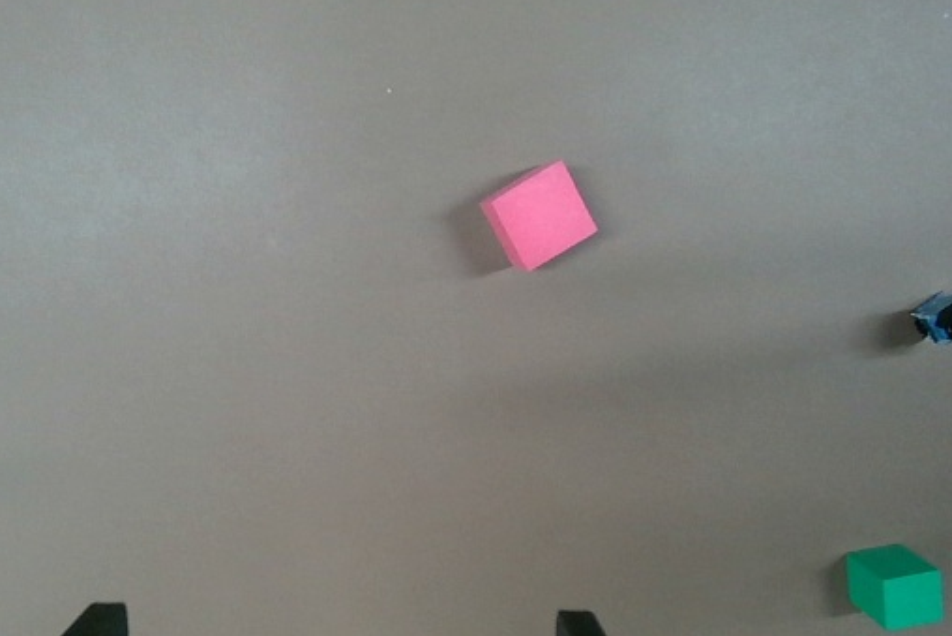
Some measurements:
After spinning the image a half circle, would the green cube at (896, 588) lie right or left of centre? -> Left
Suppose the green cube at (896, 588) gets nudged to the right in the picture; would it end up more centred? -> No
